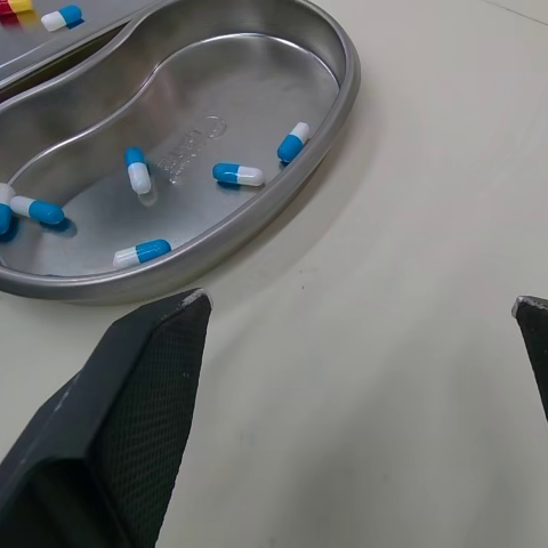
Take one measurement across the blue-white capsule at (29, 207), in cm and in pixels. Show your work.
Real size ≈ 2.2 cm
Edges: (11, 202), (64, 217)
Size in pixels = sqrt((64 - 11)^2 + (217 - 202)^2) = 55 px
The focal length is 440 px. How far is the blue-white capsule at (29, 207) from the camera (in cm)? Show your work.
Depth = focal length * real size / size in pixels = 440 * 2.2 / 55 = 17.6 cm
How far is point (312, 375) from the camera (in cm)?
13.6
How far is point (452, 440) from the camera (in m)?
0.12
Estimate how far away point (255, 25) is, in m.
0.23
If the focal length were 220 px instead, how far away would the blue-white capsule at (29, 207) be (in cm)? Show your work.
Depth = focal length * real size / size in pixels = 220 * 2.2 / 55 = 8.8 cm
